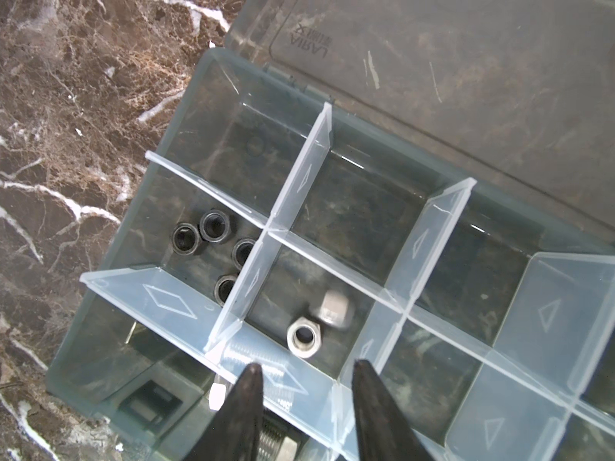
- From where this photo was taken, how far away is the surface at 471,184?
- about 11.2 cm
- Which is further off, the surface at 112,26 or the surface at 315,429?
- the surface at 112,26
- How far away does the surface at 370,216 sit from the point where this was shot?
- about 17.2 cm
